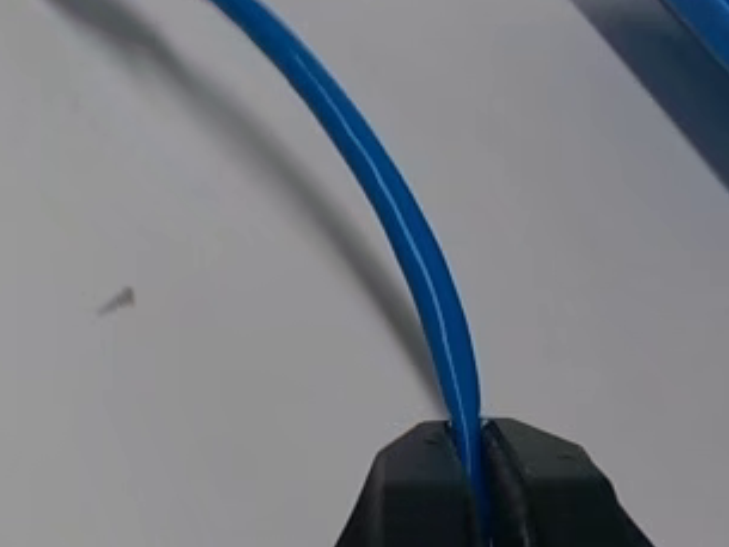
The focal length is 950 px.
range to point (x=536, y=452): 9 centimeters
deeper object, point (x=247, y=290) vs point (x=699, y=127): Point (x=699, y=127)
point (x=254, y=154) depth estimate: 17 centimeters
